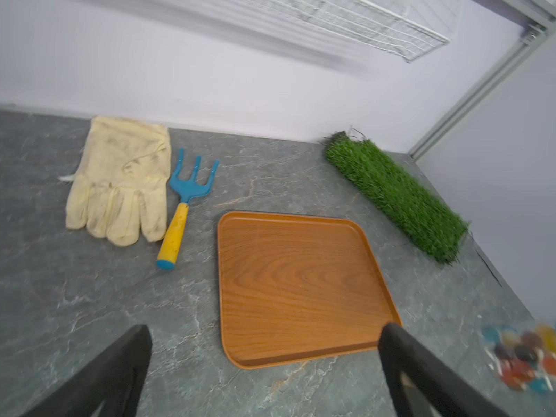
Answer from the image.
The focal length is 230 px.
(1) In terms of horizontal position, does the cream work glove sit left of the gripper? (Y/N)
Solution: Y
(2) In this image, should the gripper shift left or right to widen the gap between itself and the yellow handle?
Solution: right
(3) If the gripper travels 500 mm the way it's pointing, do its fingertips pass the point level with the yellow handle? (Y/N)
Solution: Y
